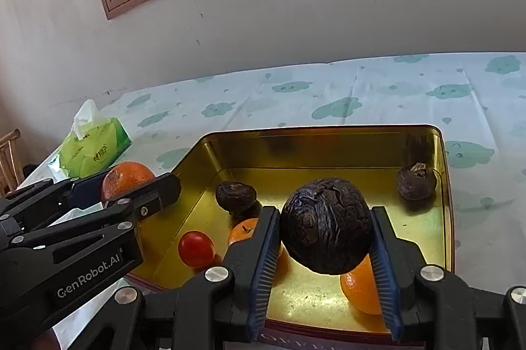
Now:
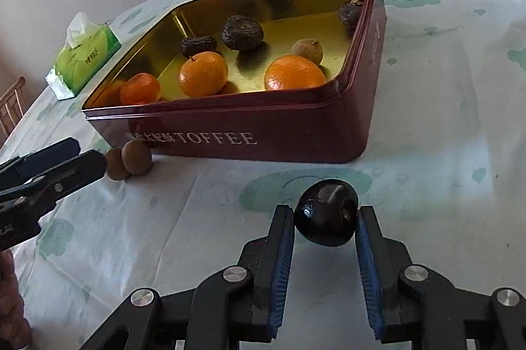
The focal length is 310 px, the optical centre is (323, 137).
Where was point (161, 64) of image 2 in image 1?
[192, 196]
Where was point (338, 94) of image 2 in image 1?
hidden
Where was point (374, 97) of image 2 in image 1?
hidden
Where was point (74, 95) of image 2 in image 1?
hidden
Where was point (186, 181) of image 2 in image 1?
out of view
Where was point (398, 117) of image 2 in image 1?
hidden
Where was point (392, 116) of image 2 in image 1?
hidden
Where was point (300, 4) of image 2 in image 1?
[351, 157]
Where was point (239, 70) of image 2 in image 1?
hidden
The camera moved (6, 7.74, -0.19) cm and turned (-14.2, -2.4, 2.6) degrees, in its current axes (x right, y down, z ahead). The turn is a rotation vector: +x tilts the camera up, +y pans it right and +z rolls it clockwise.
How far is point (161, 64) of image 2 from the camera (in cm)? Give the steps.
Same point in image 1: (192, 196)
Lens distortion: too large to triangulate
Depth by eye: about 30.4 cm
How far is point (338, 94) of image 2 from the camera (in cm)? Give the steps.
Same point in image 1: hidden, so can't triangulate
Depth by eye: about 13.7 cm
